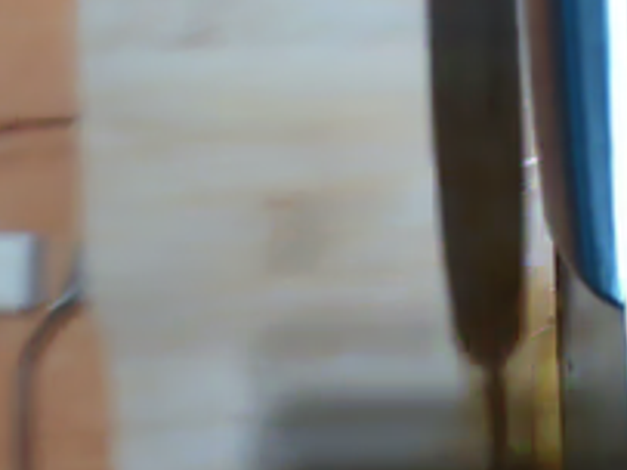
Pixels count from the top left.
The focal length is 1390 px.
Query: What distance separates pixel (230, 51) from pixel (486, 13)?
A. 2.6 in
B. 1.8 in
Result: A
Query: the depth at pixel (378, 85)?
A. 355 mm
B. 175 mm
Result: A
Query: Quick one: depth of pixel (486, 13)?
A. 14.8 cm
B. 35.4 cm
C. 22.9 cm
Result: B
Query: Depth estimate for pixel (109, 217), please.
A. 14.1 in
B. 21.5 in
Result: A
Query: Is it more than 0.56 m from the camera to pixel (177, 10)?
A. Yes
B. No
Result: B
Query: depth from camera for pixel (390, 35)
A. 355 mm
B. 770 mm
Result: A
